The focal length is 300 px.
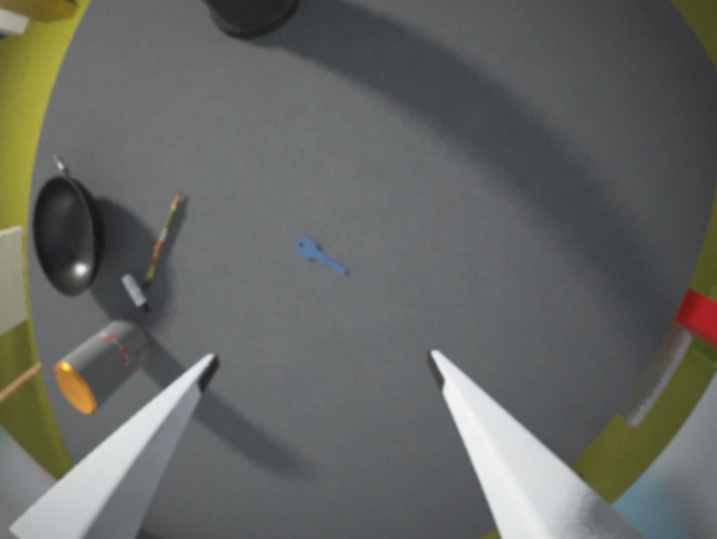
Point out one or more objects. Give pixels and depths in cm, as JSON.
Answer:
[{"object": "pencil", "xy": [160, 241], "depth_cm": 25.9}, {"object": "plug", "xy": [136, 293], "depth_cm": 27.1}, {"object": "key", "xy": [312, 252], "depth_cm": 27.0}, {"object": "can", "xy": [102, 364], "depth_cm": 21.2}, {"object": "bowl", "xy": [67, 235], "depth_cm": 25.3}]

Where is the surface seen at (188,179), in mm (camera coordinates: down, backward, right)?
(-90, -250, -167)

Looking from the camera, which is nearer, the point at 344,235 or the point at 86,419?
the point at 344,235

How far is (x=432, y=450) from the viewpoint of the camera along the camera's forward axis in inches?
13.78

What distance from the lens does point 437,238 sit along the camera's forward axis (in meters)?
0.27

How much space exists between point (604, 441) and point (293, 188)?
2534 mm

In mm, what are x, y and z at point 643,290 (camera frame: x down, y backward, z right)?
(25, -292, 422)

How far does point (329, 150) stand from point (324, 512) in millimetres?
557

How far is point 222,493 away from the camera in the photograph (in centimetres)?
38.9

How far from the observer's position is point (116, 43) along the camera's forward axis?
19.5cm

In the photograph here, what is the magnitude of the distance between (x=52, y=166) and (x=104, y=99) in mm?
134

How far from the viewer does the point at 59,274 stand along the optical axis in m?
0.24

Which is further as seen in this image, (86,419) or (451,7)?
(86,419)

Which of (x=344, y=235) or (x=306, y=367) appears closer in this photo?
(x=344, y=235)

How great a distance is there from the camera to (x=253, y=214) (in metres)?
0.26

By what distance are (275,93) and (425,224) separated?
18.5cm

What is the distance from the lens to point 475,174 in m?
0.26

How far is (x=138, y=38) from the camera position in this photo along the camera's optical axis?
198mm
